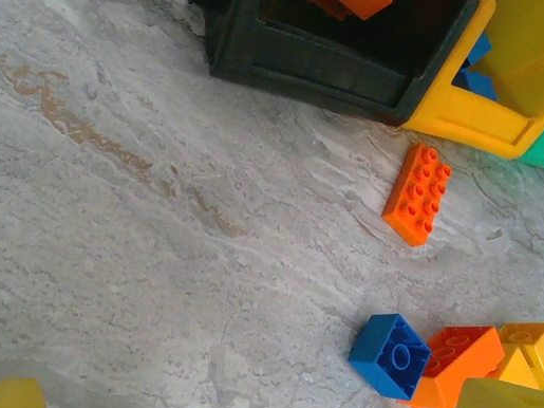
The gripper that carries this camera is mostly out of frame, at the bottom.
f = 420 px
What's the depth of the yellow bin at (530, 28) in this frame? Use inches.
The camera sees the yellow bin at (530, 28) at a depth of 11.1 inches.
in my own camera frame should I move up or down so I'm pointing straight at the black bin at (371, 68)
From the wrist cam's viewpoint, getting the tool on the black bin at (371, 68) means going up.
does the orange brick at (413, 205) fall within 20 inches of gripper tips
yep
what correction lines the end effector up with the yellow bin at (530, 28)? horizontal and vertical
Use inches.
The horizontal and vertical correction to target the yellow bin at (530, 28) is 7.6 inches to the right and 3.4 inches up.
Tell me the sideways offset of the blue brick at (390, 355) relative to the end effector. Use inches.
In the left-right direction, the blue brick at (390, 355) is displaced from the claw by 2.8 inches to the right.
How far is the black bin at (371, 68) in front of your fingers, counting only the direction they point? Use inches.
The axial distance from the jaws to the black bin at (371, 68) is 6.1 inches.
